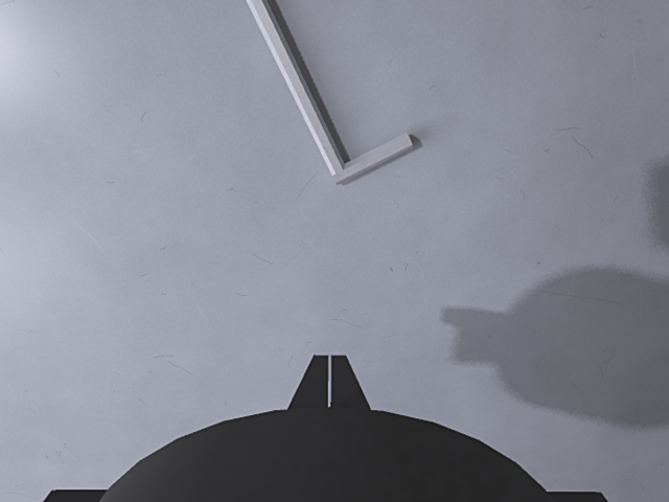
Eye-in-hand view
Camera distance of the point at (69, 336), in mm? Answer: ~169 millimetres
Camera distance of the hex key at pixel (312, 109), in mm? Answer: ~136 millimetres
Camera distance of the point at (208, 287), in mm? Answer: ~164 millimetres
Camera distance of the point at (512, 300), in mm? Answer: ~172 millimetres
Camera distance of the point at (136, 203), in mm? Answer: ~150 millimetres
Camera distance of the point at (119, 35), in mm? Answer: ~130 millimetres
